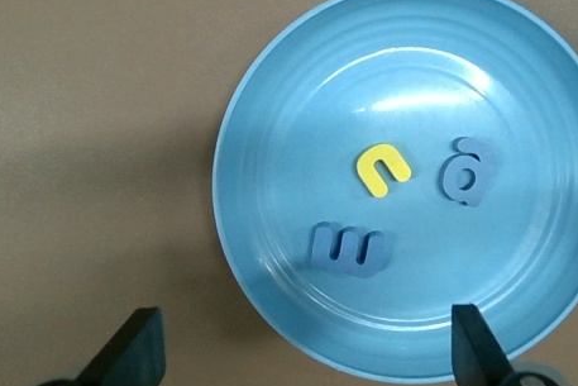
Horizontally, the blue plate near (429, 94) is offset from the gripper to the right.
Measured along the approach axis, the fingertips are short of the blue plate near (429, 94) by 10 centimetres.
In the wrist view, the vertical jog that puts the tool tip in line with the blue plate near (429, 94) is 7 centimetres up.
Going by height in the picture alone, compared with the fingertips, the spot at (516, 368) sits lower.
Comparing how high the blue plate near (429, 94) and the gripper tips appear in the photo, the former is higher.
